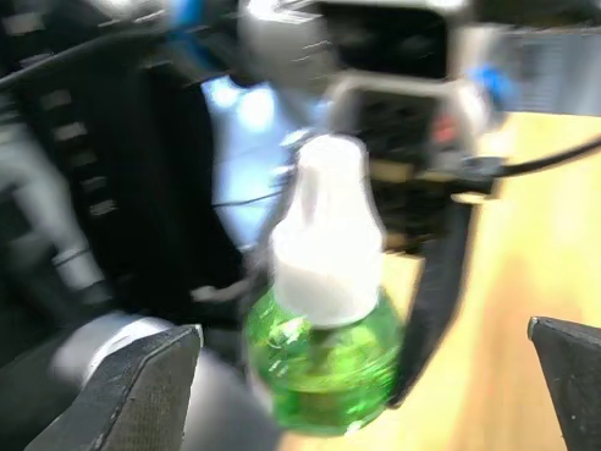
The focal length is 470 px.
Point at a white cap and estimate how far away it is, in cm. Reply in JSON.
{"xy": [329, 238], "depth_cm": 10.2}
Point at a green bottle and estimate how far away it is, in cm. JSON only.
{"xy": [323, 331], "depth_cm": 11.7}
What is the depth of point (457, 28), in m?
0.13
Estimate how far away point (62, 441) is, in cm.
6.2
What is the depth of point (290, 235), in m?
0.10
